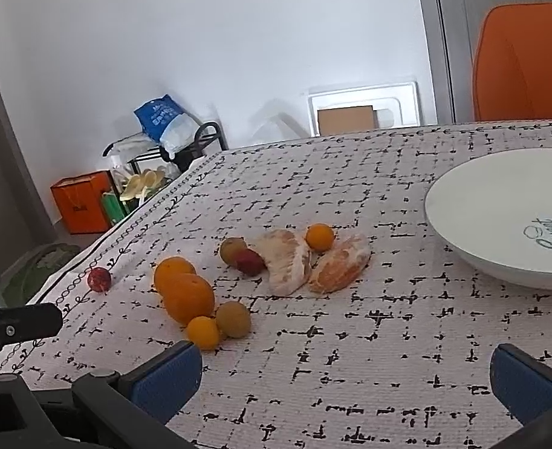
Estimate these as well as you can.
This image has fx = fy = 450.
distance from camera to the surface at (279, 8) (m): 1.79
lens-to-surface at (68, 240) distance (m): 2.72
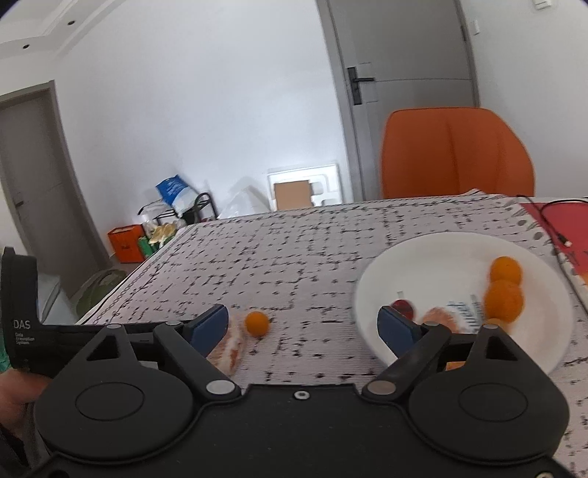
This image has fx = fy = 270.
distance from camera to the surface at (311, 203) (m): 1.75
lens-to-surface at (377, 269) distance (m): 0.26
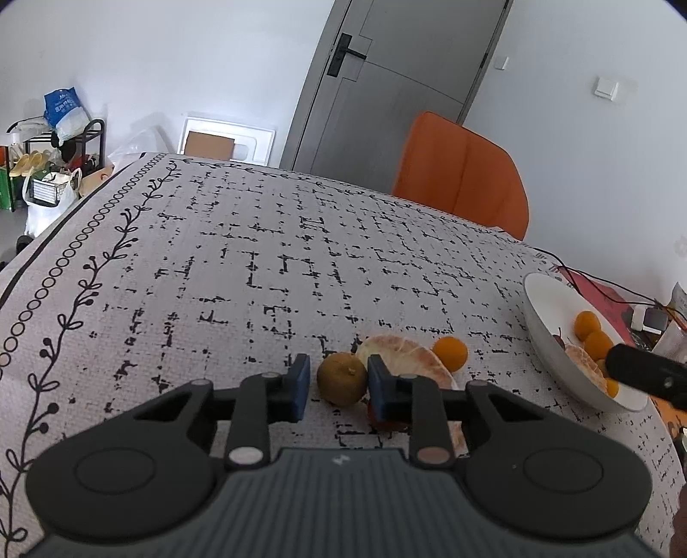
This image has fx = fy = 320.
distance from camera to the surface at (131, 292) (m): 0.16
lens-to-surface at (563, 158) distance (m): 0.94
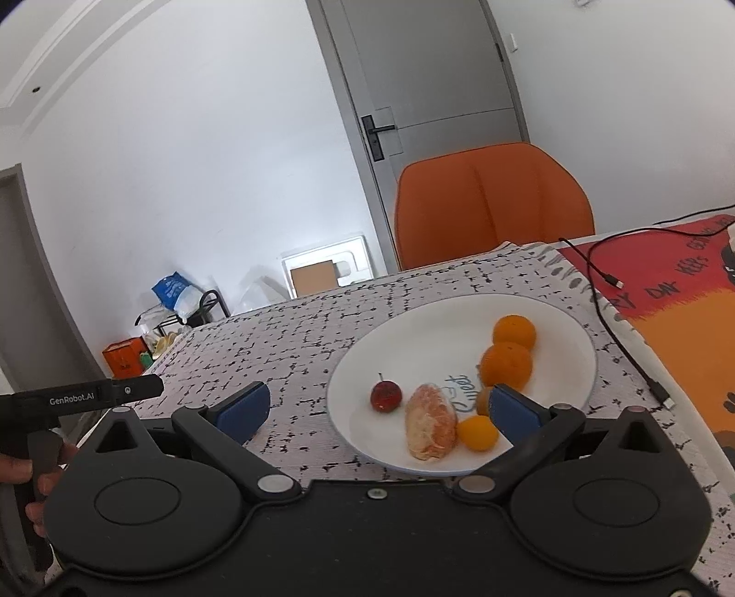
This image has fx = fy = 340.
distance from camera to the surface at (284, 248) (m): 1.81
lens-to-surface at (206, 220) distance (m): 1.76
